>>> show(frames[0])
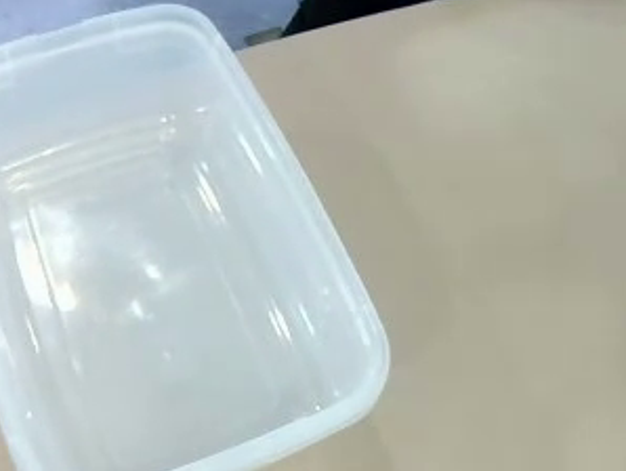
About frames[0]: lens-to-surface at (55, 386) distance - 478 mm
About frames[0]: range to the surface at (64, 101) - 551 mm
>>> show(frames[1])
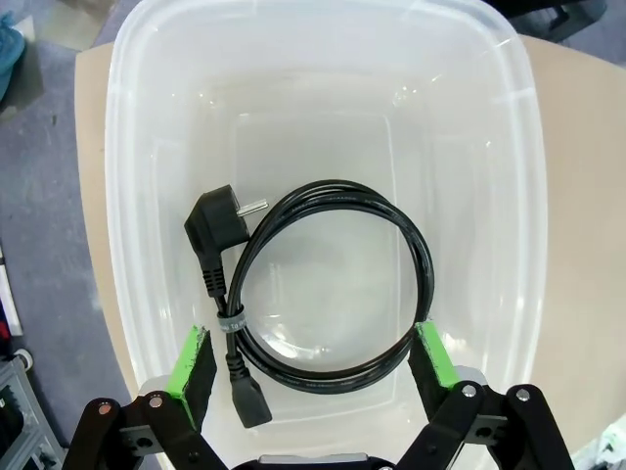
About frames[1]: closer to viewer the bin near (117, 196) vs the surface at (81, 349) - the bin near (117, 196)
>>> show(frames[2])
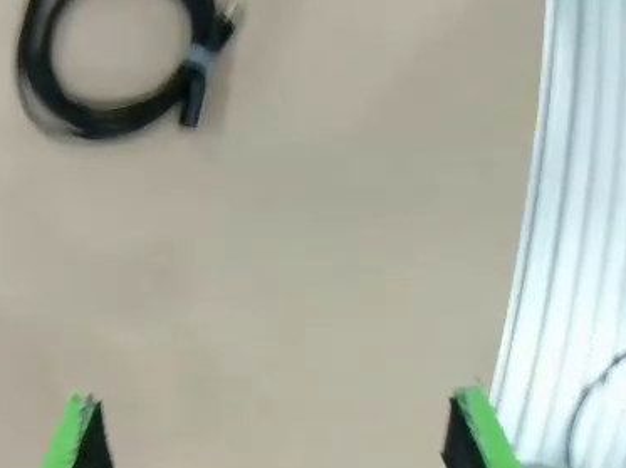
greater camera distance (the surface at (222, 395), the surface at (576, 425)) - the surface at (576, 425)
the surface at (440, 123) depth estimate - 400 mm
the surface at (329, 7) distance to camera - 395 mm
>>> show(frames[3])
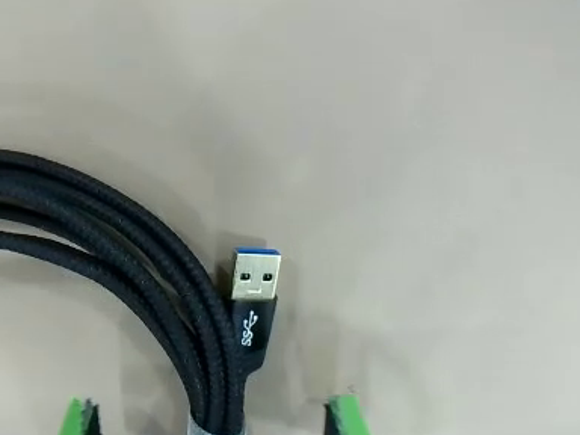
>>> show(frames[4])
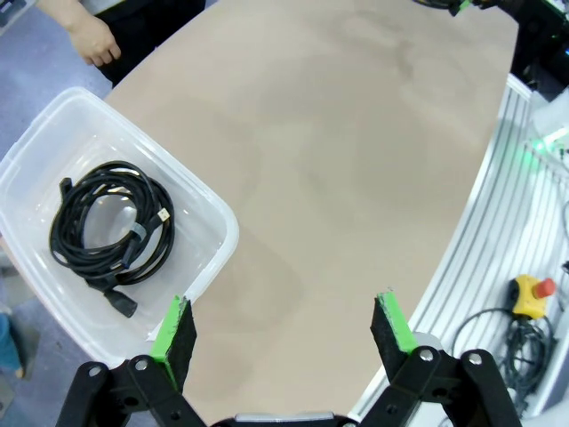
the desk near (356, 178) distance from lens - 450 mm
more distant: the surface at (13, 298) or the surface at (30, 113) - the surface at (30, 113)
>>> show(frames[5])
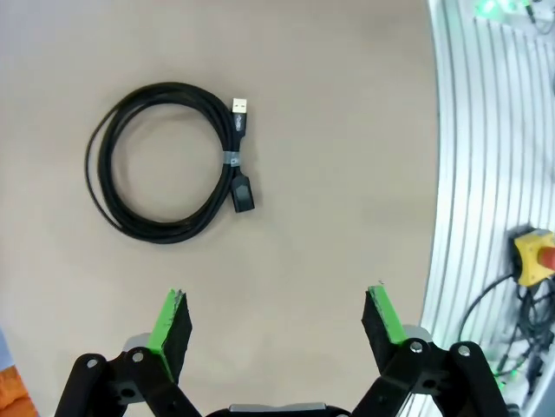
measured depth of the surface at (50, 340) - 332 mm
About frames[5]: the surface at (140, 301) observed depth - 312 mm
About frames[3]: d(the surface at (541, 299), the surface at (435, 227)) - 44 mm
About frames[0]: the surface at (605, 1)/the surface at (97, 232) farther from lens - the surface at (605, 1)
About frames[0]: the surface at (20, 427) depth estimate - 355 mm
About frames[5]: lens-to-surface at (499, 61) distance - 386 mm
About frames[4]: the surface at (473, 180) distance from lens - 463 mm
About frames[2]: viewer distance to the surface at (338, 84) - 393 mm
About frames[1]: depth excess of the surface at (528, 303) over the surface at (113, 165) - 47 mm
